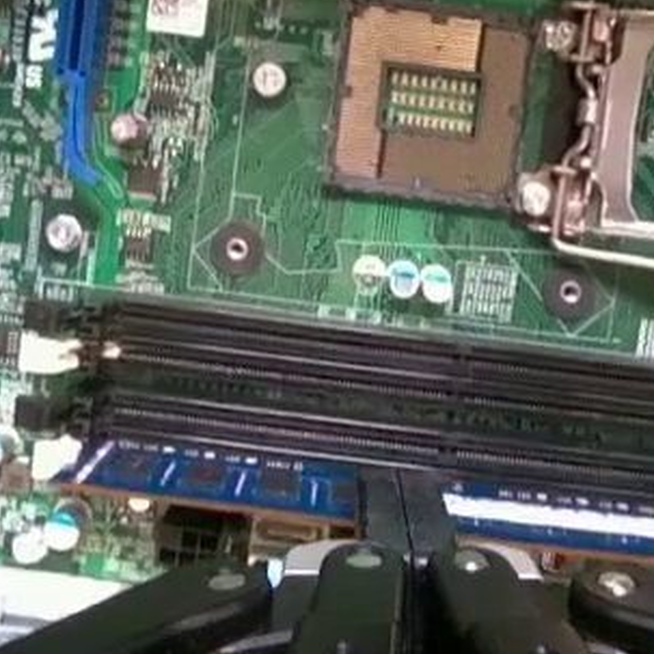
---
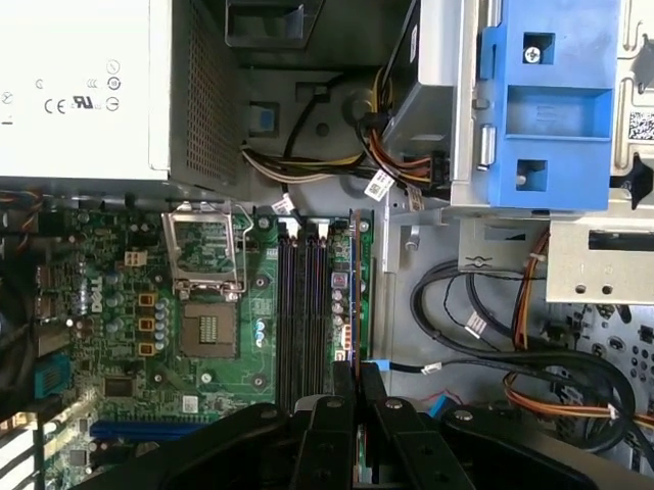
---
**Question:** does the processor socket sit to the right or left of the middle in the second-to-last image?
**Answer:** right

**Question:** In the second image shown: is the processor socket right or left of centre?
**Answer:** left

